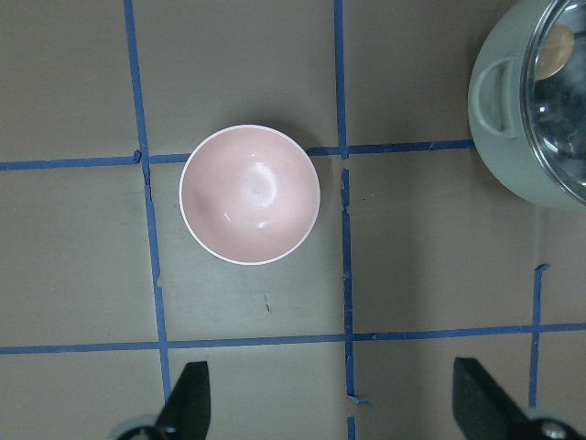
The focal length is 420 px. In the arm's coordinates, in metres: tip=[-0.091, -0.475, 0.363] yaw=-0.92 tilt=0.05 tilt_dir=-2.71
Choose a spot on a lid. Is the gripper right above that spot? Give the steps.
Lid: at (554, 66)
Spot straight below the gripper: (310, 233)
Gap right in the image ≈ 0.253 m
Gap up in the image ≈ 0.171 m
Image right, in the arm's axes = (cos(yaw), sin(yaw)) = (cos(-0.92), sin(-0.92)) = (0.606, -0.796)
Image up, in the arm's axes = (-sin(yaw), cos(yaw)) = (0.796, 0.606)
Move = gap right × image right + gap up × image up = 0.253 × (0.606, -0.796) + 0.171 × (0.796, 0.606) = (0.289, -0.098) m
Target = tip + move = (-0.091, -0.475) + (0.289, -0.098) = (0.198, -0.573) m
Distance to move = √(0.289² + (-0.098)²) = 0.305 m
Lined up (within 0.02 m)? 0.305 ≥ 0.02, so no
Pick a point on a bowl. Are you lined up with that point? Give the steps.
Bowl: at (249, 185)
Spot straight below the gripper: (310, 233)
Gap right in the image ≈ -0.071 m
Gap up in the image ≈ 0.048 m
Image right, in the arm's axes = (cos(yaw), sin(yaw)) = (cos(-0.92), sin(-0.92)) = (0.606, -0.796)
Image up, in the arm's axes = (-sin(yaw), cos(yaw)) = (0.796, 0.606)
Move = gap right × image right + gap up × image up = -0.071 × (0.606, -0.796) + 0.048 × (0.796, 0.606) = (-0.005, 0.086) m
Target = tip + move = (-0.091, -0.475) + (-0.005, 0.086) = (-0.096, -0.389) m
Distance to move = √((-0.005)² + 0.086²) = 0.086 m
Lined up (within 0.02 m)? 0.086 ≥ 0.02, so no
